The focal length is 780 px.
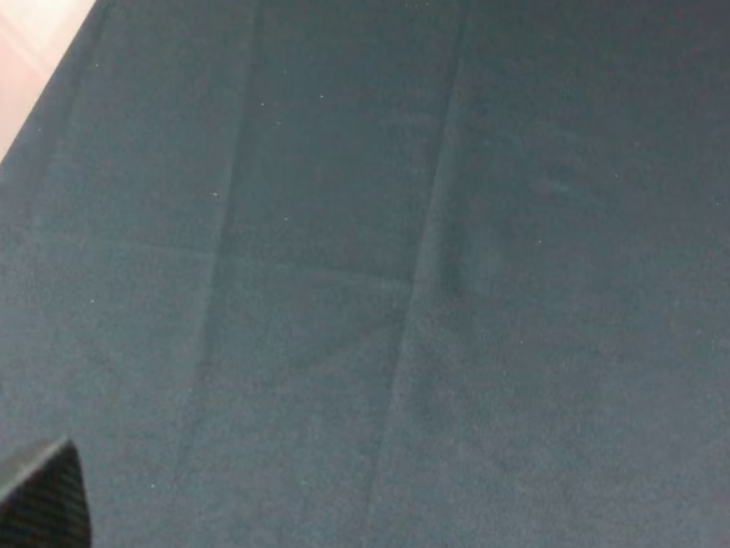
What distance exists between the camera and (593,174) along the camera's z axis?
0.449 meters

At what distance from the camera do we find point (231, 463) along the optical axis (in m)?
0.354

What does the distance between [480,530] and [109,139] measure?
289mm

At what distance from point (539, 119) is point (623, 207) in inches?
2.95

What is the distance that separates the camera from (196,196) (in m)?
0.429

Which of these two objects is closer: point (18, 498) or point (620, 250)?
point (18, 498)

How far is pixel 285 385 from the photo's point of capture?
0.374 meters

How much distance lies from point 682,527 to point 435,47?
31.0 cm

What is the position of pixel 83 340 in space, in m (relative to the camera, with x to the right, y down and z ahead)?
(-0.135, 0.032, 0.383)

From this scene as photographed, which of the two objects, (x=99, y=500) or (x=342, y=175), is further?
(x=342, y=175)

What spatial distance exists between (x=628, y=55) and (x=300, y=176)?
0.747 ft

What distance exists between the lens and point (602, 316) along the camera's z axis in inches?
15.76

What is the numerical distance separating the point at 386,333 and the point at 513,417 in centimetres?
7.3

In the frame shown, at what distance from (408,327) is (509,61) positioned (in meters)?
0.201

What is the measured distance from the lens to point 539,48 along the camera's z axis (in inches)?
19.71

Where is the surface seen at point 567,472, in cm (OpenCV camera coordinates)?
(9.2, 9.0, 35.8)

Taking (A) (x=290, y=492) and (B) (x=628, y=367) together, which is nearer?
(A) (x=290, y=492)

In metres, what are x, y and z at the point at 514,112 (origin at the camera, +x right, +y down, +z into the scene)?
(0.089, -0.097, 0.472)

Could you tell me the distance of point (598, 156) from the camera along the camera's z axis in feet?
1.497

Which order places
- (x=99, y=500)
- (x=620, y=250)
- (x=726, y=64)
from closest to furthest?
(x=99, y=500) < (x=620, y=250) < (x=726, y=64)

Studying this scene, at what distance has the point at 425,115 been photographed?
46.6 centimetres

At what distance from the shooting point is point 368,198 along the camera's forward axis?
433 mm

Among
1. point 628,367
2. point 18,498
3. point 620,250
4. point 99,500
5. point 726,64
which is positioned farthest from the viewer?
point 726,64
